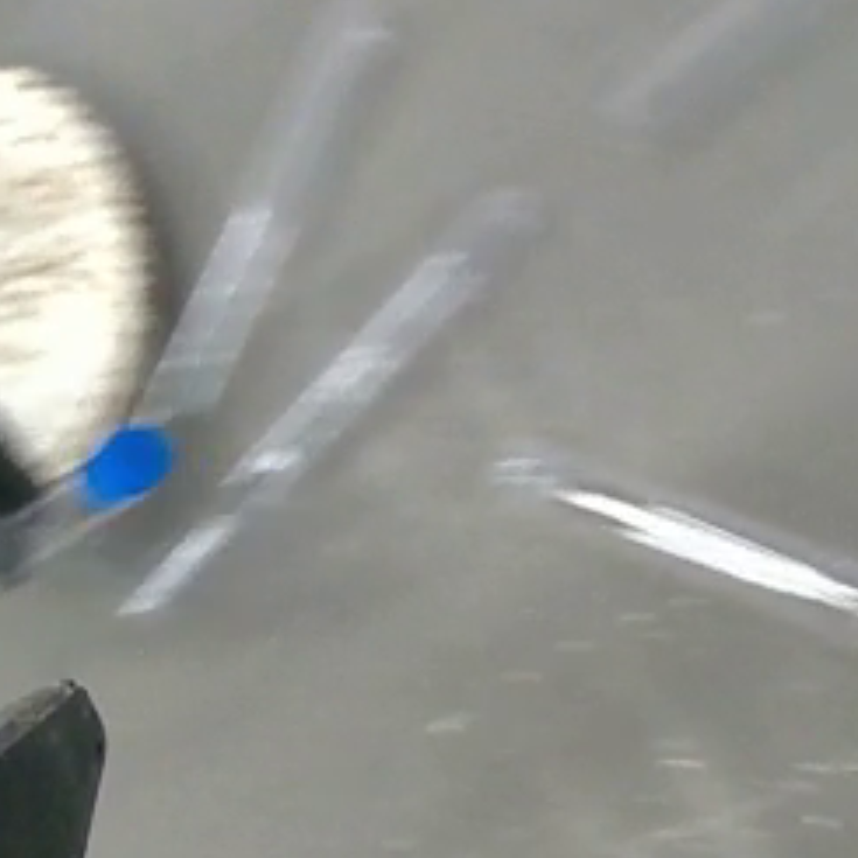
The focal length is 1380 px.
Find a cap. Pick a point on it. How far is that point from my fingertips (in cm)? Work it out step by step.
Where the fingertips would meet: pixel (500, 727), depth ≈ 14.9 cm
Cap: pixel (134, 457), depth ≈ 26.9 cm
Ahead = object depth - fingertip depth = 26.9 - 14.9 = 12.0 cm
Right of the fingertips ≈ -7.5 cm
Down from the fingertips ≈ -3.7 cm
Total distance = √(ahead² + right² + down²) = √(12.0² + (-7.5)² + (-3.7)²) = 14.6 cm
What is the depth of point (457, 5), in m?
0.388
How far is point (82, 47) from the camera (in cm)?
42.5
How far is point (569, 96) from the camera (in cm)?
36.8
